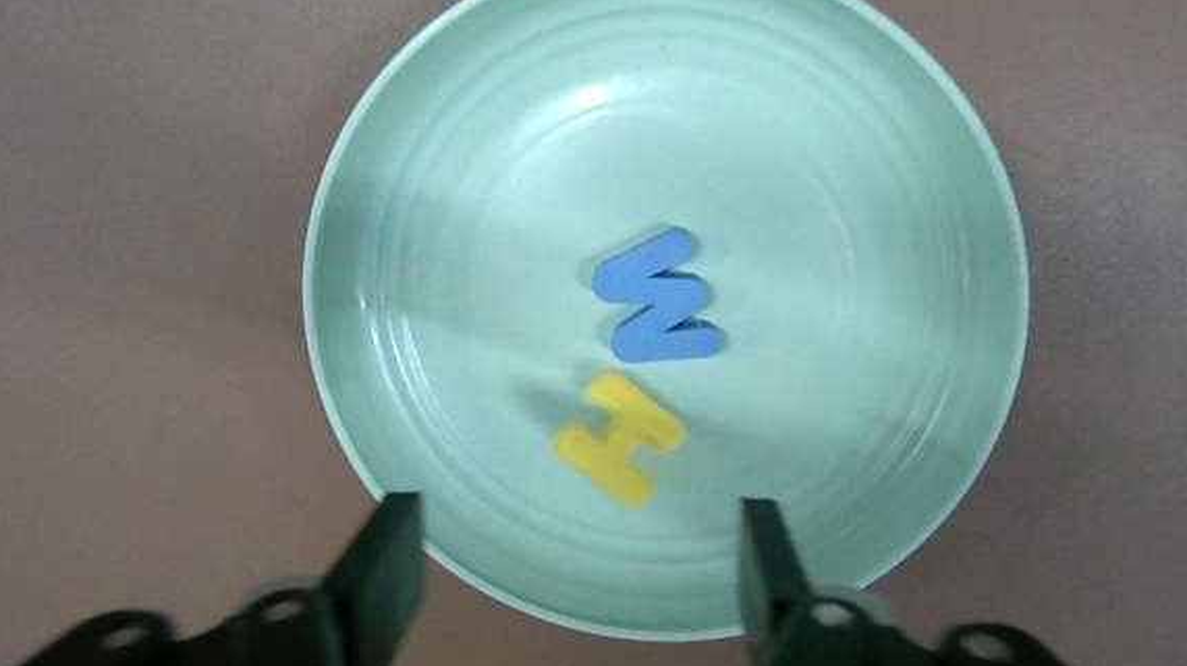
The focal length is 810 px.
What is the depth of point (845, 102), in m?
0.223
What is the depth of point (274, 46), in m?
0.238
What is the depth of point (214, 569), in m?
0.278
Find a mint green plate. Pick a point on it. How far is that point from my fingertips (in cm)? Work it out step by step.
Where the fingertips would meet: at (580, 557), depth ≈ 16.4 cm
Mint green plate: at (627, 90), depth ≈ 22.9 cm
Ahead = object depth − fingertip depth = 22.9 − 16.4 = 6.5 cm
Right of the fingertips ≈ 0.9 cm
Down from the fingertips ≈ -10.9 cm
Total distance = √(ahead² + right² + down²) = √(6.5² + 0.9² + (-10.9)²) = 12.7 cm
